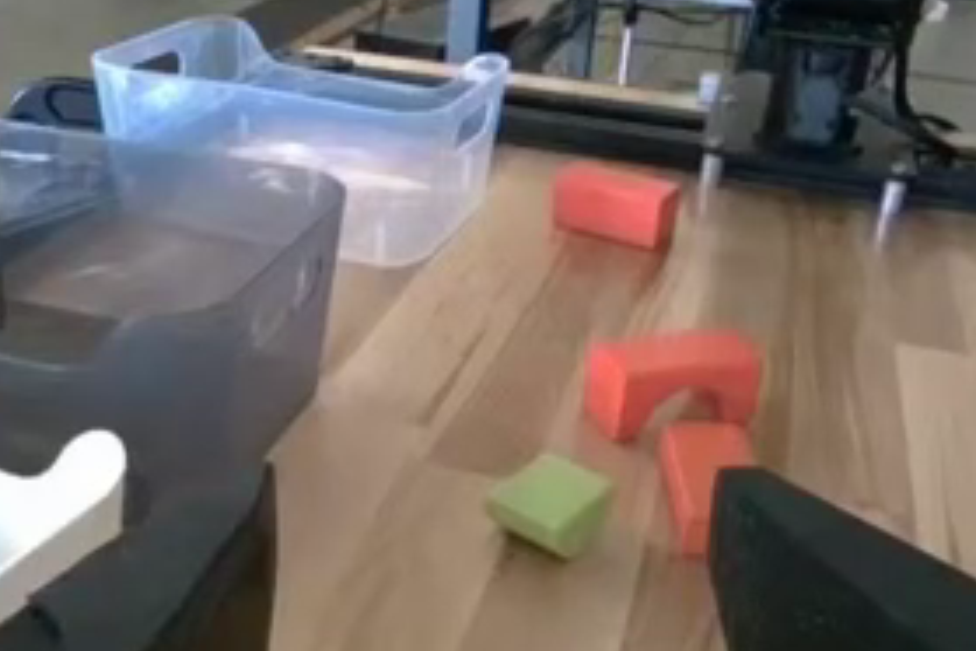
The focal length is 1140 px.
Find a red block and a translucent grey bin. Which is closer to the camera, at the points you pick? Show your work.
Red block: at (662, 365), depth ≈ 43.0 cm
Translucent grey bin: at (26, 285), depth ≈ 52.1 cm
Compare the depths: 43.0 < 52.1
Closer: red block
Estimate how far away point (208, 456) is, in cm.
36.7
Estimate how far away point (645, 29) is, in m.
1.974
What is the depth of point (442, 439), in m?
0.431
